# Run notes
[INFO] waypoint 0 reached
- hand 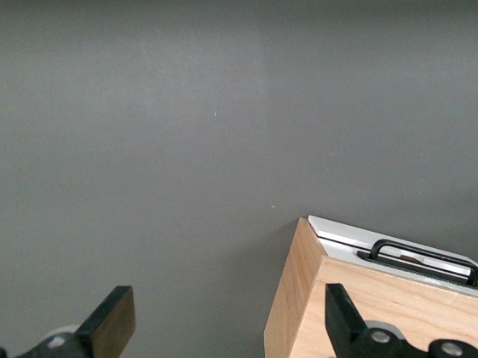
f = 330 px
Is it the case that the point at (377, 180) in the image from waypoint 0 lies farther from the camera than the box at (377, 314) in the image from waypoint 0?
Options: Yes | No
Yes
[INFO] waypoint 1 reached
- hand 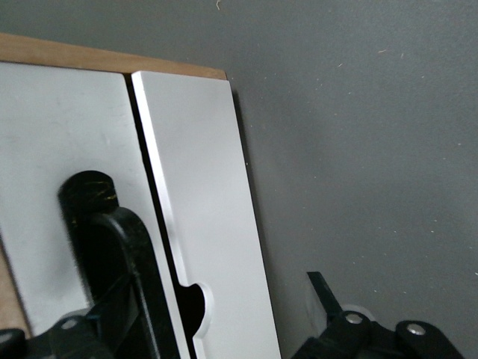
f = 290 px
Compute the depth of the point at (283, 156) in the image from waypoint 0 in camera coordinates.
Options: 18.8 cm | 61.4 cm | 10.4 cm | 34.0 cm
61.4 cm
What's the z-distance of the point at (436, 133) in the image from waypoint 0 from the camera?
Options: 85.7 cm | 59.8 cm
59.8 cm
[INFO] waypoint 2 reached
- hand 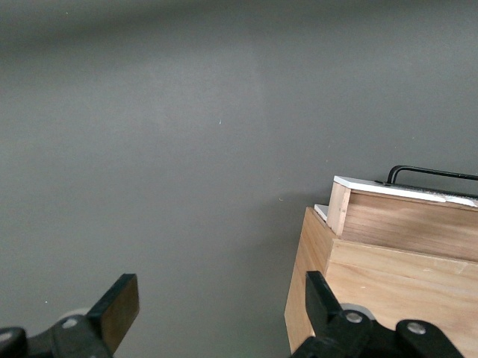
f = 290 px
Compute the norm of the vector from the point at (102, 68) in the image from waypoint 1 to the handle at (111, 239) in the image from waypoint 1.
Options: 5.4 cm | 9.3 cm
9.3 cm
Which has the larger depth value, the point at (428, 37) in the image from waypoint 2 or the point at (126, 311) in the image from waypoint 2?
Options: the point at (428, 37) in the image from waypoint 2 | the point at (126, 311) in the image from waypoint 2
the point at (428, 37) in the image from waypoint 2
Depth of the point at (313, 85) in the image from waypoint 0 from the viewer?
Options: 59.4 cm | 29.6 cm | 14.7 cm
59.4 cm
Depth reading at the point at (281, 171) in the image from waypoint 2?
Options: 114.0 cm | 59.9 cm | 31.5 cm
59.9 cm
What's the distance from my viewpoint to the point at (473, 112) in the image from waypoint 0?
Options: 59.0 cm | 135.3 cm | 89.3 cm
59.0 cm
